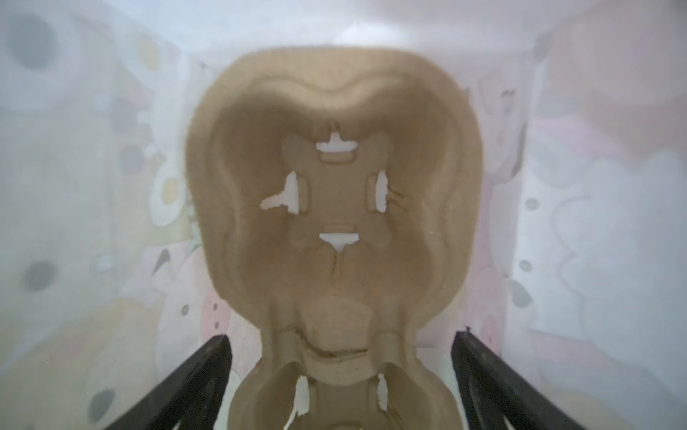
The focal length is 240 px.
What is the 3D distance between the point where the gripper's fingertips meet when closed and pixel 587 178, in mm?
151

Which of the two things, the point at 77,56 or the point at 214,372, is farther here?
the point at 77,56

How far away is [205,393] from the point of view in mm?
81

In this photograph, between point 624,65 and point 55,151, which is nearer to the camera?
point 624,65

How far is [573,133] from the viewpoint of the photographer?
12.4cm

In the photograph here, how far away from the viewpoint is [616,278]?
134mm

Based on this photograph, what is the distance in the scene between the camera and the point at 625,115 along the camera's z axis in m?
0.122

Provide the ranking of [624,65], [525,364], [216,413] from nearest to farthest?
[216,413] < [624,65] < [525,364]

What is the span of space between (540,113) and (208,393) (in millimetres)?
186

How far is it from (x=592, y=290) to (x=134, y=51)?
0.284 m

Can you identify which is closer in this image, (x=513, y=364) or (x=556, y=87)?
(x=556, y=87)

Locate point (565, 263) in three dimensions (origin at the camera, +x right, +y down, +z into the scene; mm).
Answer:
(127, 29, 135)

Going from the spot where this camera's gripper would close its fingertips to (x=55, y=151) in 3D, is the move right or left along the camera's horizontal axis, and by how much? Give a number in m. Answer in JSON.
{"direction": "left", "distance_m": 0.172}

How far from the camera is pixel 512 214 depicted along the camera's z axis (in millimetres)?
133

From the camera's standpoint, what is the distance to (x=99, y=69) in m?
0.135

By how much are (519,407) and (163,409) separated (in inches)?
3.58

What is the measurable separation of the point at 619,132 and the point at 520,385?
0.449 ft

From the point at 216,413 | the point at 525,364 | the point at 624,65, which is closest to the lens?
the point at 216,413

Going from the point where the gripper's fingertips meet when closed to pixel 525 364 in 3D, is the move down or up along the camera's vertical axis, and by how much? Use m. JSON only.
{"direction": "down", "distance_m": 0.038}

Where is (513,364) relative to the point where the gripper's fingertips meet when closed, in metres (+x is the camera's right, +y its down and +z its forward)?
(0.107, 0.039, 0.052)

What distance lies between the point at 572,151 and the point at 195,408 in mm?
197

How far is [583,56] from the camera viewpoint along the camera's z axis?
11.8 cm

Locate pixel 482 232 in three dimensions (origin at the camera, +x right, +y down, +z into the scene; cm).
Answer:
(8.0, 1.3, 13.5)

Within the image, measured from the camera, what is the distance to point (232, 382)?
0.493 feet

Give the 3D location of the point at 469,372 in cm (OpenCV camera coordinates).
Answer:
(4.5, 5.3, 8.3)

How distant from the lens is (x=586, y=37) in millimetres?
117
